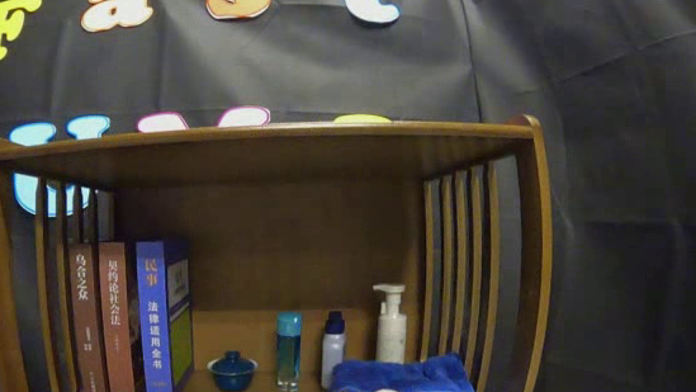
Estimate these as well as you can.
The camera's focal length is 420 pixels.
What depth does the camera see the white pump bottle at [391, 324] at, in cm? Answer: 59.3 cm
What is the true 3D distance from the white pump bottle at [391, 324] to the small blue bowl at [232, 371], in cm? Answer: 24.7 cm
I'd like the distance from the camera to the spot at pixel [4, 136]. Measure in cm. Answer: 85.7 cm
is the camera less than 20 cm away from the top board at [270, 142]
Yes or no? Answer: no
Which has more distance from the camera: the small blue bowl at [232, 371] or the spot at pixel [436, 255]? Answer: the spot at pixel [436, 255]
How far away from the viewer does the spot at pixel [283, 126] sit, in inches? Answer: 13.8 in
